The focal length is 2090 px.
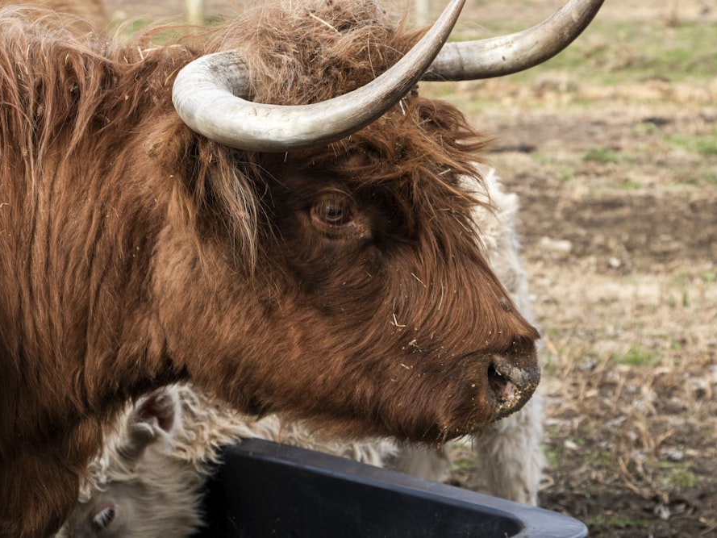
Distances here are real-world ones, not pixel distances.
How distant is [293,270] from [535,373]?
30.4 inches

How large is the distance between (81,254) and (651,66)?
27.9 meters

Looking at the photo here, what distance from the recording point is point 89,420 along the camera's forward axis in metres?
6.19

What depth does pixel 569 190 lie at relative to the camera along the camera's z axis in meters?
19.7

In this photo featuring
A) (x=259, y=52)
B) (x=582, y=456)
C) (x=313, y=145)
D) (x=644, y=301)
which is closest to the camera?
(x=313, y=145)

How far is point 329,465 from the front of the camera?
718 cm

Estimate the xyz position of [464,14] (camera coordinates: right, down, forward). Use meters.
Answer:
(1.98, -4.72, 38.82)

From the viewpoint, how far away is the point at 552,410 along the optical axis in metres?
11.7

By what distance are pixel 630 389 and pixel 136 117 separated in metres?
6.64

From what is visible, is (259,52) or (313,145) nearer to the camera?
(313,145)

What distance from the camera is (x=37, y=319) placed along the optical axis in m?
5.84

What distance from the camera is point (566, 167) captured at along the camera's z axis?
2138 centimetres

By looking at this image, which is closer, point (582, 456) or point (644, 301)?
point (582, 456)

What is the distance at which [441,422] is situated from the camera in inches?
229

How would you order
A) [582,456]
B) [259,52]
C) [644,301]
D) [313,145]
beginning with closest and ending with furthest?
[313,145], [259,52], [582,456], [644,301]

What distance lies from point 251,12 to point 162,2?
34.2 meters

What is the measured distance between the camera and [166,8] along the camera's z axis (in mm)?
38422

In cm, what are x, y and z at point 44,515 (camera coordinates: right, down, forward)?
(-94, 74, 622)

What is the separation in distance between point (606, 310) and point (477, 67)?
8163 millimetres

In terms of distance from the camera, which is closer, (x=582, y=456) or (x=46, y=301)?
(x=46, y=301)

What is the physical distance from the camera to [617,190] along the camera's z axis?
64.5ft

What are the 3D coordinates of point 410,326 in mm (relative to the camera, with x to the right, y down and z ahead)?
(143, 159, 5786)

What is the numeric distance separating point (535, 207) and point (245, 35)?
1281 cm
